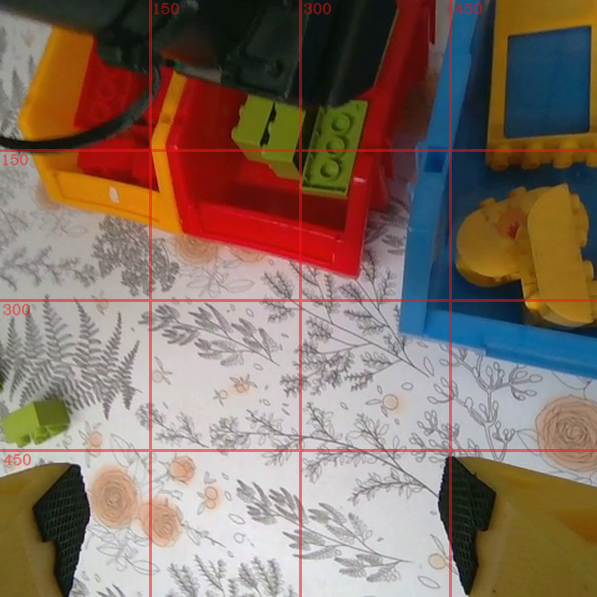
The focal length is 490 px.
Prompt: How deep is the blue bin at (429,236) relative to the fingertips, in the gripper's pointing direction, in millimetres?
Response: 115 millimeters

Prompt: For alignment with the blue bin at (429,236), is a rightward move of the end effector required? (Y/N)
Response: Y

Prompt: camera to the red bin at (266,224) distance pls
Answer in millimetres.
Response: 288 millimeters

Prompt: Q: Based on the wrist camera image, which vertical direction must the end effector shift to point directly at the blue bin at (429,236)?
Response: up

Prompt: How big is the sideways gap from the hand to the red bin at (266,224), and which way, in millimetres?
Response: right 6 millimeters

